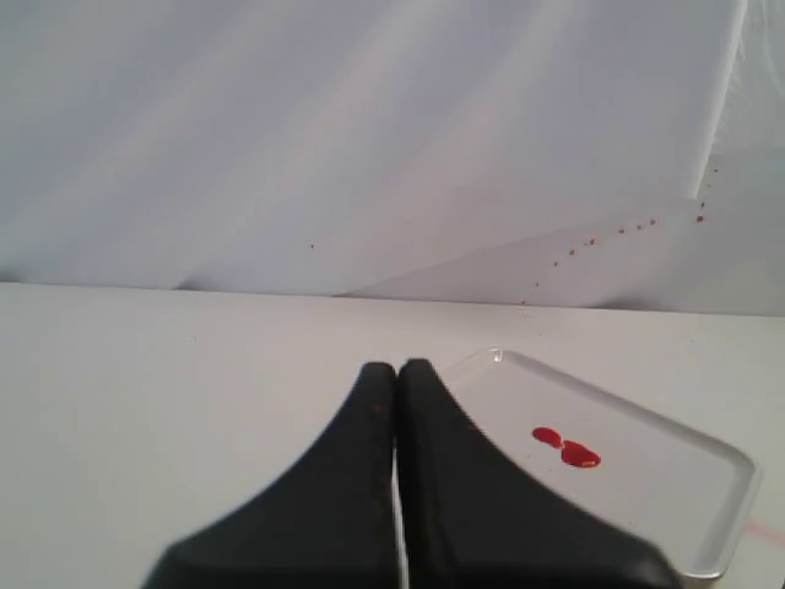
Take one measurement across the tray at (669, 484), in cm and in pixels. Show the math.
Physical size ≈ 26.5 cm
Edge pixels: (473, 355), (740, 532)
Size in pixels = √((740 − 473)² + (532 − 355)²) = 320 px
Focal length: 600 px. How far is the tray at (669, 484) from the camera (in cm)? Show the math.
Depth = focal length × physical size / size in pixels = 600 × 26.5 / 320 = 49.7 cm
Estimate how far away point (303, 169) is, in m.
0.643
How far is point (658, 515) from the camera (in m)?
0.433
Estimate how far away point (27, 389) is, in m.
0.490
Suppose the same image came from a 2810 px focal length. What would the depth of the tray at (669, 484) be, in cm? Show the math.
Depth = focal length × physical size / size in pixels = 2810 × 26.5 / 320 = 232.7 cm
